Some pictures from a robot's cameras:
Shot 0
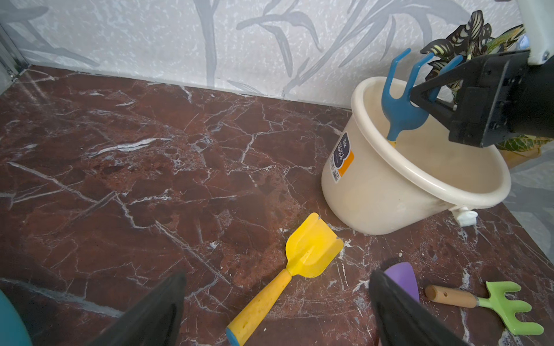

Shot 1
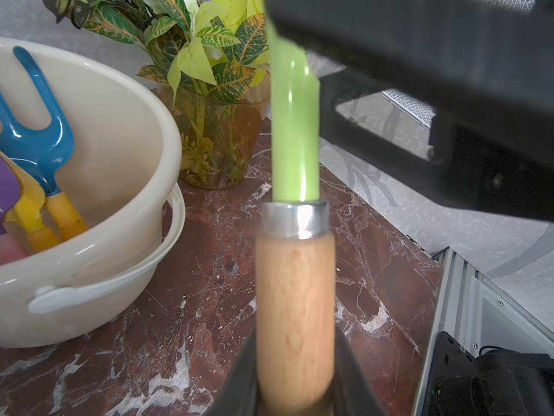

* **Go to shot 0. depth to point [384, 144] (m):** 0.210
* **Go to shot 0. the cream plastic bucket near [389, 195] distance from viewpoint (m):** 0.247
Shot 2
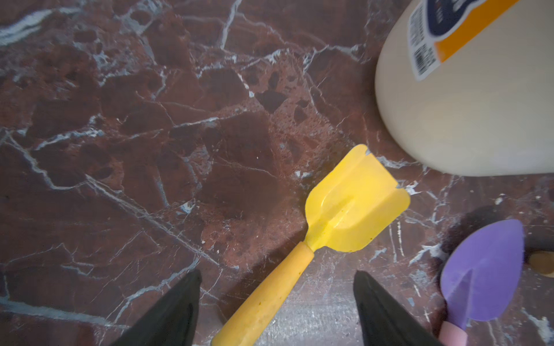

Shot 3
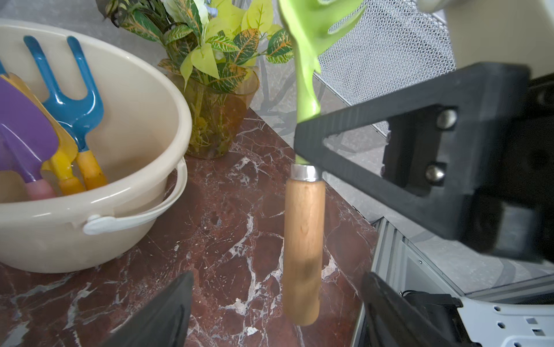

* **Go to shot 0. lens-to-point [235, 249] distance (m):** 0.292
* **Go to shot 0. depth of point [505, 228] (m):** 0.465
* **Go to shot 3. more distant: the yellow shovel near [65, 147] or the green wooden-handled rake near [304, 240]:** yellow shovel
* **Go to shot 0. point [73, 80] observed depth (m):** 0.394
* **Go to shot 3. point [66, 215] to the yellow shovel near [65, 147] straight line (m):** 0.146
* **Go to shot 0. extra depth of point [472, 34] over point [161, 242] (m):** 0.051
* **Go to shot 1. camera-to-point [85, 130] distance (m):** 0.264
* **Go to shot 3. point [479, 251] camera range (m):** 0.074
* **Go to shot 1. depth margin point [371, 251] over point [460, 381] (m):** 0.160
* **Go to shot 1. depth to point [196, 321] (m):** 0.295
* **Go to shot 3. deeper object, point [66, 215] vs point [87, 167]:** point [87, 167]
